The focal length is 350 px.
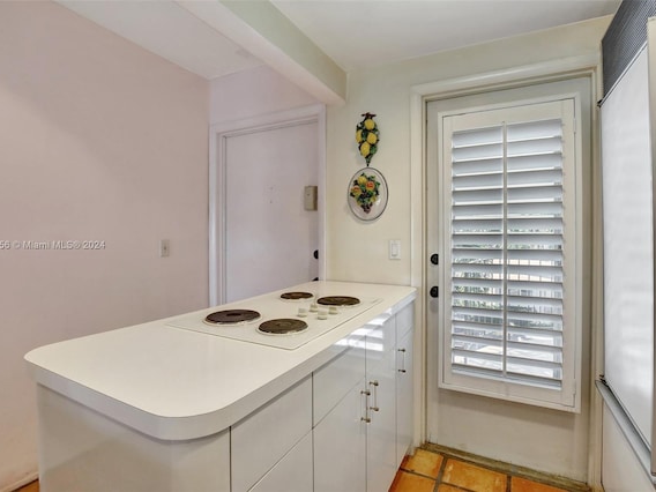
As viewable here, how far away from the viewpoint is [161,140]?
89.2 inches

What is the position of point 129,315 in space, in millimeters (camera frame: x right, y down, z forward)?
(-1187, 419, 2098)

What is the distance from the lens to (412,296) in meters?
1.84

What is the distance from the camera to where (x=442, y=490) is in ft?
5.44

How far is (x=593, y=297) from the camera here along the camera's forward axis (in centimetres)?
164

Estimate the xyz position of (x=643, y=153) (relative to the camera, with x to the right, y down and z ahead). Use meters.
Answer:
(0.92, -0.27, 1.02)

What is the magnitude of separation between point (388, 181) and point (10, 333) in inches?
79.1

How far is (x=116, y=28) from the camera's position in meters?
1.94

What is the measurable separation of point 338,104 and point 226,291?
1552 mm

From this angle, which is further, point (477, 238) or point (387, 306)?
point (477, 238)

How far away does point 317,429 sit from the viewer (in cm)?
93

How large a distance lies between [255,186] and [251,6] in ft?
4.18

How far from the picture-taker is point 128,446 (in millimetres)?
657

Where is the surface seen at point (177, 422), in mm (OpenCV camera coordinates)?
(-249, 291, 578)

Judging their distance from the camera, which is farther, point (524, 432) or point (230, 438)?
point (524, 432)

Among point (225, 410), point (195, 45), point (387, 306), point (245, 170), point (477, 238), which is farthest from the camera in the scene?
point (245, 170)

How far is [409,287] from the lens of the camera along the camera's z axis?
6.35ft

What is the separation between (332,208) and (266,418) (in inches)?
61.5

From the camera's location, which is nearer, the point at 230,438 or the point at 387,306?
the point at 230,438

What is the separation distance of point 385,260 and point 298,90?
1.22 meters

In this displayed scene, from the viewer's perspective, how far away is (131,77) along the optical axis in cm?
208

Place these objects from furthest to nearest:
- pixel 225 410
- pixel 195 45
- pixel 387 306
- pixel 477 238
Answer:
pixel 195 45
pixel 477 238
pixel 387 306
pixel 225 410

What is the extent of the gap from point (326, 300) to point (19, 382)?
1.51 meters
